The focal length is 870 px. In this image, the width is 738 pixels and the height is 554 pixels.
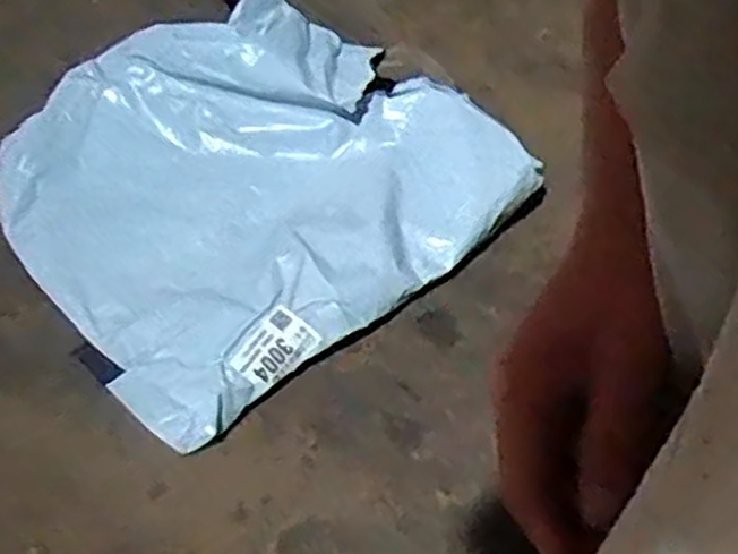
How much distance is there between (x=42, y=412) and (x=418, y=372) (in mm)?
259

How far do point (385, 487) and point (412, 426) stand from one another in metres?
0.05

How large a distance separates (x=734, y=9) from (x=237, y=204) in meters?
0.56

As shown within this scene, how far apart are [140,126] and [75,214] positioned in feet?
0.32

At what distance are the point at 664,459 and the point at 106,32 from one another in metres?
1.11

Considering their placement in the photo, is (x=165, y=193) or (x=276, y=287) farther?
(x=165, y=193)

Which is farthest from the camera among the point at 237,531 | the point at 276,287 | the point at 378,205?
the point at 378,205

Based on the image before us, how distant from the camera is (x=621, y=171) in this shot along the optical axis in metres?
0.35

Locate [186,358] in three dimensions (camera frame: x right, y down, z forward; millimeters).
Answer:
(-125, 55, 595)

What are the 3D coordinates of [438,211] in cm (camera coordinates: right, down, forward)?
(5.6, -5.3, 69.7)

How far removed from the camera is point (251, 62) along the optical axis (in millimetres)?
725

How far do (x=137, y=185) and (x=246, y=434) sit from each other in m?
0.24

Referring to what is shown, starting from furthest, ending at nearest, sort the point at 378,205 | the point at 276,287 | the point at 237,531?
the point at 378,205 > the point at 276,287 > the point at 237,531

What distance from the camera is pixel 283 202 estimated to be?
2.300ft

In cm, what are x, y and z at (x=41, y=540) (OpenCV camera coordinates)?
(-19.7, 15.9, 52.8)

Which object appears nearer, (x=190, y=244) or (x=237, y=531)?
(x=237, y=531)

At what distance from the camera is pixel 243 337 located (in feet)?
1.96

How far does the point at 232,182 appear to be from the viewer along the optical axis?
71.2cm

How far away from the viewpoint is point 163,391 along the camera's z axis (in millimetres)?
583

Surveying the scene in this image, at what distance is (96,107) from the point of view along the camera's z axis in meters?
0.72

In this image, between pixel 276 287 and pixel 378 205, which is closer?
pixel 276 287

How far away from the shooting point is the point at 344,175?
0.72m

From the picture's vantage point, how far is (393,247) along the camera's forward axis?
2.216 ft
